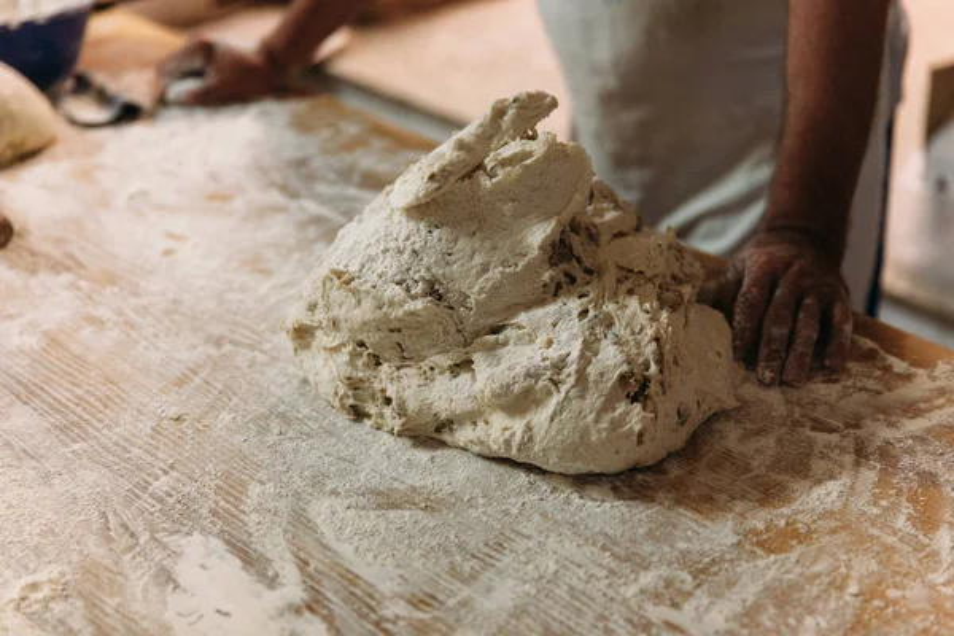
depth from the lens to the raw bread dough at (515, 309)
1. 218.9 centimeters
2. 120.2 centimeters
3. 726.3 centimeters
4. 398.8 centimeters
2
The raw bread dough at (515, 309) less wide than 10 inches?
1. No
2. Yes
1
